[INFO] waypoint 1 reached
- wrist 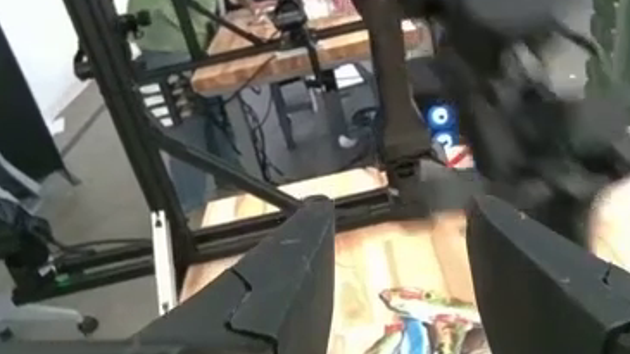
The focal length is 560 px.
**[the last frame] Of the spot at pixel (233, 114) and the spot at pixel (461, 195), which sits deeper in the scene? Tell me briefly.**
I'd go with the spot at pixel (233, 114).

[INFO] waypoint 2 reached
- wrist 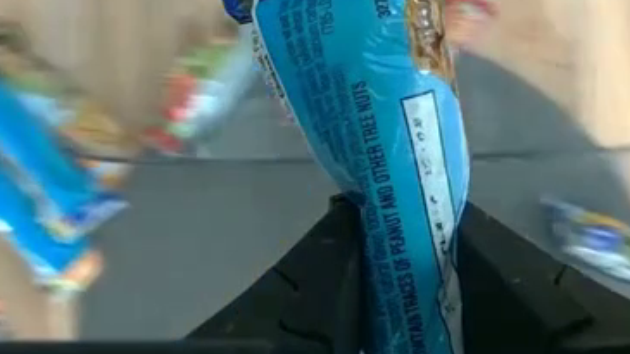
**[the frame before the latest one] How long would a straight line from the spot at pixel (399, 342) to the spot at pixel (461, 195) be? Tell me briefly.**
roughly 15.0 inches

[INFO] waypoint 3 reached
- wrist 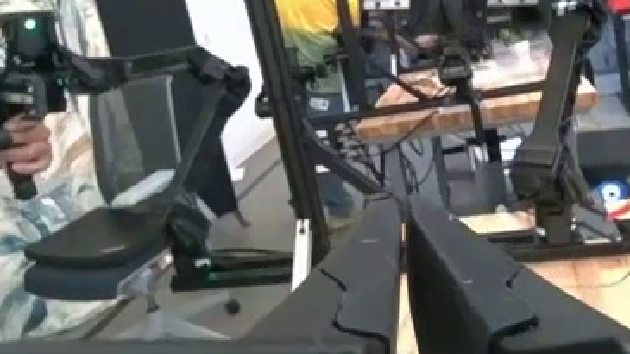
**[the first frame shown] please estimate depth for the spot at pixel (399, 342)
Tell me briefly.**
26.1 inches, roughly.

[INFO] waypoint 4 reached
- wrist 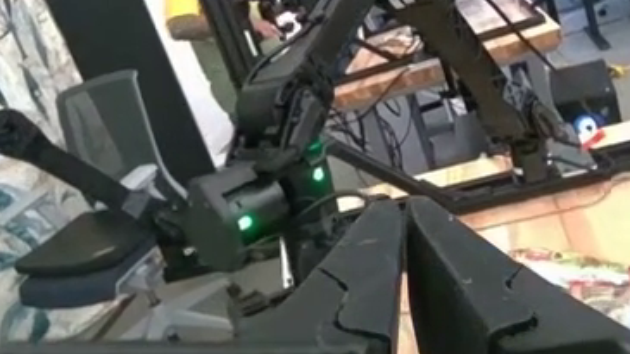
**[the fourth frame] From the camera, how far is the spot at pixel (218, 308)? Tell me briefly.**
Roughly 96.6 inches from the viewpoint.

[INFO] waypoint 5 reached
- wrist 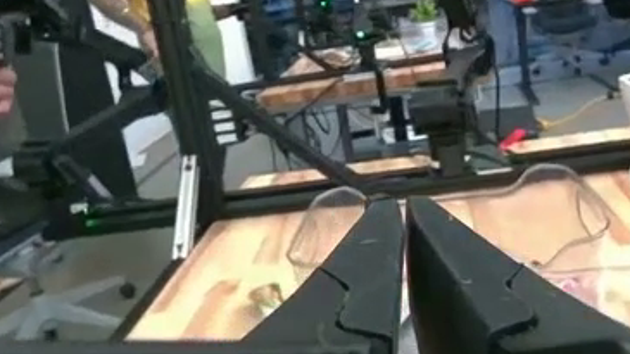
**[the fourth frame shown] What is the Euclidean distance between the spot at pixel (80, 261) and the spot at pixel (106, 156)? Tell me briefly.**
Somewhere around 20.8 inches.

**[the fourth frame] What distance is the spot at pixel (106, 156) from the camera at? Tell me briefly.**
About 94.4 inches from the camera.

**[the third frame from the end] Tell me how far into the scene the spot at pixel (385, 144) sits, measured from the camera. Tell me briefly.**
Looks like 73.8 inches.

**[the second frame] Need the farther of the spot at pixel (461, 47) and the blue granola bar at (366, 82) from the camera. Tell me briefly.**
The spot at pixel (461, 47) is the more distant one.

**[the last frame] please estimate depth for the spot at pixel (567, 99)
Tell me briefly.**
The depth is 153.8 inches.

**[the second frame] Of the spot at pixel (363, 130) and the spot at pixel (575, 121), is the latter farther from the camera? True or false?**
true

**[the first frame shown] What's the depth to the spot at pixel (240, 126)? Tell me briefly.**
Roughly 81.2 inches from the viewpoint.

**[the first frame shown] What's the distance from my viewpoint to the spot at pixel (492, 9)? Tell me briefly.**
Looks like 12.4 inches.

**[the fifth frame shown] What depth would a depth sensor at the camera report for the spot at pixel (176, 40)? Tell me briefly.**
I'd say 30.6 inches.

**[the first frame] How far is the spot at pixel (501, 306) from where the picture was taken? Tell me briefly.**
About 3.5 inches from the camera.

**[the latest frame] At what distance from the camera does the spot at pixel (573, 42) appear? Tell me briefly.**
The depth is 177.8 inches.

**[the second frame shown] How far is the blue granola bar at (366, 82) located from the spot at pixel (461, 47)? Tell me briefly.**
12.1 inches or so.

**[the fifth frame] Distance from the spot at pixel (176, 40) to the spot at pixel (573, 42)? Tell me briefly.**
Roughly 178.4 inches in a straight line.

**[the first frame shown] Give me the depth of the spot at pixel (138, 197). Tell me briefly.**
Around 121.3 inches.

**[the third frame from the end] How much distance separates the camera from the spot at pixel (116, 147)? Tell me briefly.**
It's 96.8 inches away.

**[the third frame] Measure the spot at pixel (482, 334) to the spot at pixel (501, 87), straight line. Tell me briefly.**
Roughly 77.9 inches.

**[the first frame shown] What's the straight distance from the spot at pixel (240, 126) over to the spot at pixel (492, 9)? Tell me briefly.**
About 70.4 inches.

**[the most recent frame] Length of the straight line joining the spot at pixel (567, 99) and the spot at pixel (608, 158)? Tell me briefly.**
About 137.5 inches.

